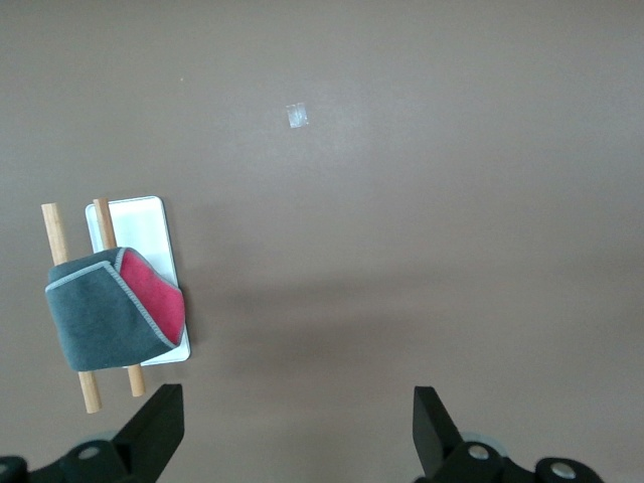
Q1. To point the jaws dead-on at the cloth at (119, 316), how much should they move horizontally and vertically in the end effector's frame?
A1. left: 227 mm, down: 44 mm

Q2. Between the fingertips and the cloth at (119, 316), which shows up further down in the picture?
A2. the fingertips

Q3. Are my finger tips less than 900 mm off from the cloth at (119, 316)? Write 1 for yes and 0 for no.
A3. 1

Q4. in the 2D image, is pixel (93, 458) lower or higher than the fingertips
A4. lower

